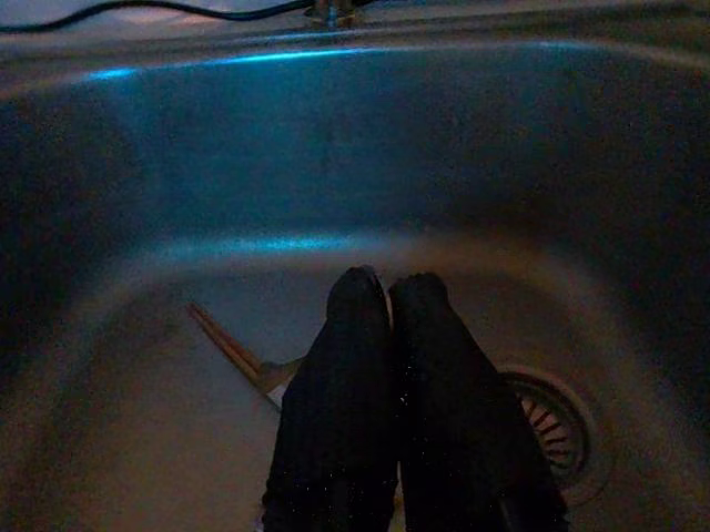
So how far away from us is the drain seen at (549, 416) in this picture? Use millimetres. It's about 278 millimeters away.
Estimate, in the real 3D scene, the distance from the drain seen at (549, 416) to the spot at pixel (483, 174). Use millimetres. Around 162 millimeters.
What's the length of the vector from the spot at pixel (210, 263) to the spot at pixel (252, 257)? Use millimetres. It comes to 34 millimeters.
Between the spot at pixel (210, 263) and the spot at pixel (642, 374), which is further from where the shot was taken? The spot at pixel (210, 263), by depth.
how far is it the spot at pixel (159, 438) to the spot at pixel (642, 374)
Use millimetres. They're about 302 millimeters apart.
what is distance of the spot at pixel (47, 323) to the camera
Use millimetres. Close to 296 millimeters.
